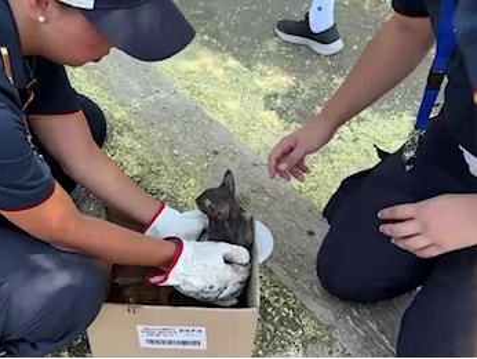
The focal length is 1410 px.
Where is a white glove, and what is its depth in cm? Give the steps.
Position in the image: (207, 271)
Edges: (150, 274), (248, 272)
Size in the image = √((248 - 150)² + (274 - 272)²) = 98 px
Real size ≈ 15.3 cm
Distance = focal length · real size / size in the image = 1410 · 15.3 / 98 = 220.1 cm
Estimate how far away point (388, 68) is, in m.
2.38
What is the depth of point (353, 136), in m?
2.80
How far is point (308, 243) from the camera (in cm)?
252.1
